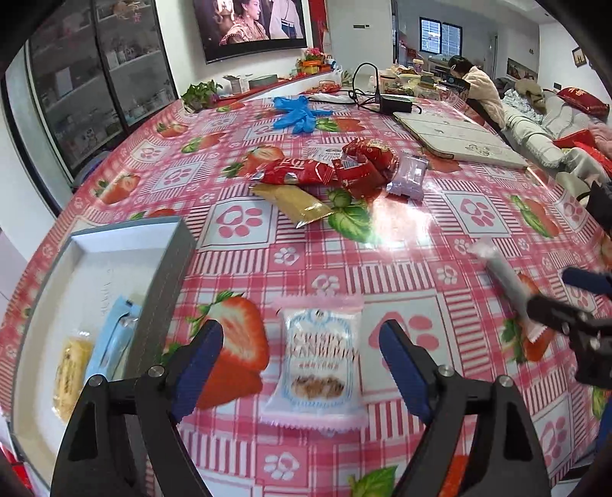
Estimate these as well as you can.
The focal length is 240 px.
- Camera distance of point (116, 165)? Round it. Reply in plain English.
- Point (116, 165) lies at roughly 30 cm from the camera.
- Depth comparison between point (267, 370) and point (114, 285): which is farther? Reply in plain English.
- Between point (114, 285) and point (267, 370), the one that lies farther from the camera is point (114, 285).
- What's the z-distance of point (300, 279) from the camera? Round it. Reply in plain English.
- The image puts point (300, 279) at a depth of 17 cm.
- When you look at this picture and think about how far things are from the camera, which would you say is nearer, point (250, 295) or point (457, 201)? Reply in plain English.
- Measured from the camera, the closer of point (250, 295) and point (457, 201) is point (250, 295).
- the depth at point (480, 218)? Round it. Reply in plain English.
- The z-distance from the camera to point (480, 218) is 19 cm.
- Calculate the distance from point (480, 218) to point (250, 295). Round it. Reply in plain English.
- In the real scene, point (480, 218) and point (250, 295) are separated by 24 cm, point to point.
